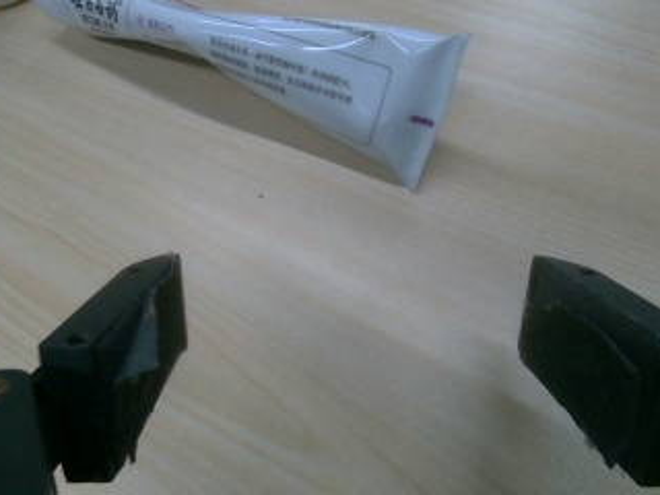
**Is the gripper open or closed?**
Open, holding nothing

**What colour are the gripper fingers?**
The gripper fingers are black.

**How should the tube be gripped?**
Grip it gently around its body so the contents aren't squeezed out.

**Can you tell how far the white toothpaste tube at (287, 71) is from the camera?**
about 14.4 cm

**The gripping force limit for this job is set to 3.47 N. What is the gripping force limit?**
The gripping force limit is 3.47 N.

